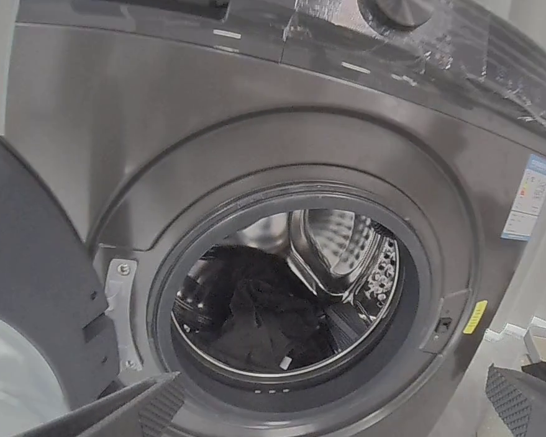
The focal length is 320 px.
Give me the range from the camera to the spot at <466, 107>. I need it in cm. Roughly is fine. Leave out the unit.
26
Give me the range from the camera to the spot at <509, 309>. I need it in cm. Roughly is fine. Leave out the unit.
109
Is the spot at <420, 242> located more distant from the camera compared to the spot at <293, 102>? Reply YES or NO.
YES
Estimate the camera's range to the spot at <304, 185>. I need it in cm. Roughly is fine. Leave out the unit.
28
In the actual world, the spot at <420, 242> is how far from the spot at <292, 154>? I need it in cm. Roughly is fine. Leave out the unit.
17
